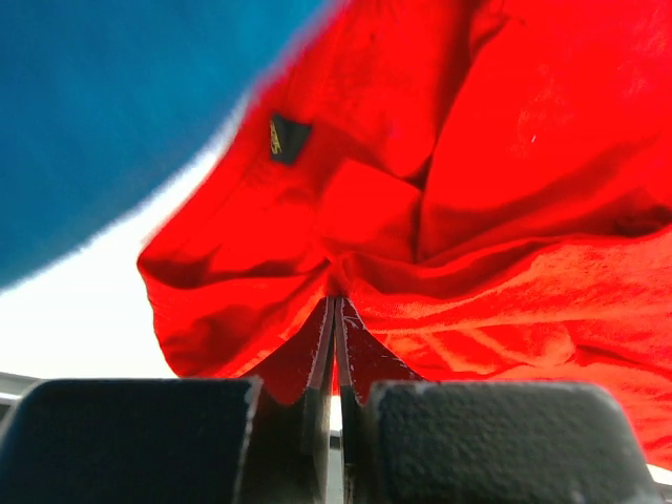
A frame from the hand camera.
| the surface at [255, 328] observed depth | 0.197 metres |
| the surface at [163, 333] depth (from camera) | 0.200 metres |
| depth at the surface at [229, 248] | 0.178 metres |
